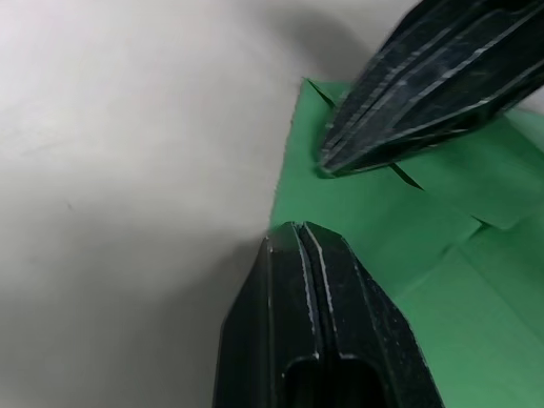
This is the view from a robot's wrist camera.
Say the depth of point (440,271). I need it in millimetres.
102 millimetres
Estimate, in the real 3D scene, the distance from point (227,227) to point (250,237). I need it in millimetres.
7 millimetres
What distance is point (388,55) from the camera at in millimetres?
103 millimetres
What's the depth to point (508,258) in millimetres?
107 millimetres
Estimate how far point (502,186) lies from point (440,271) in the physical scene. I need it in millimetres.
36 millimetres
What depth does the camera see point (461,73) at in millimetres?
93 millimetres
